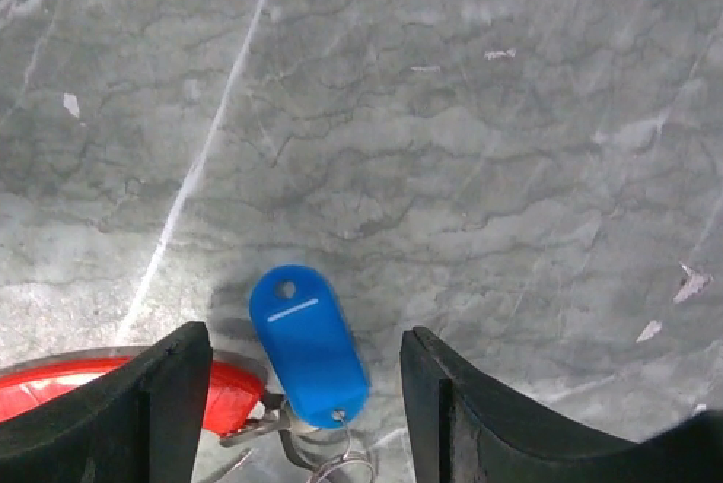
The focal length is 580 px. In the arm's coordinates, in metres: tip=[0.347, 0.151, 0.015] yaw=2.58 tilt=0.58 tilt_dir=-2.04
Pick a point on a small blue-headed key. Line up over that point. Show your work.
Small blue-headed key: at (298, 320)
Spot straight below the gripper: (315, 329)
Error right in the picture ~ -0.004 m
Error up in the picture ~ 0.003 m
Picture right, in the arm's axes = (cos(yaw), sin(yaw)) = (cos(2.58), sin(2.58)) = (-0.846, 0.533)
Picture up, in the arm's axes = (-sin(yaw), cos(yaw)) = (-0.533, -0.846)
Move = error right * picture right + error up * picture up = -0.004 * (-0.846, 0.533) + 0.003 * (-0.533, -0.846) = (0.002, -0.005) m
Target = tip + move = (0.347, 0.151) + (0.002, -0.005) = (0.349, 0.146) m
Distance to move = sqrt(0.002**2 + (-0.005)**2) = 0.005 m
Lined up to begin with (within 0.02 m)? 0.005 < 0.02, so yes
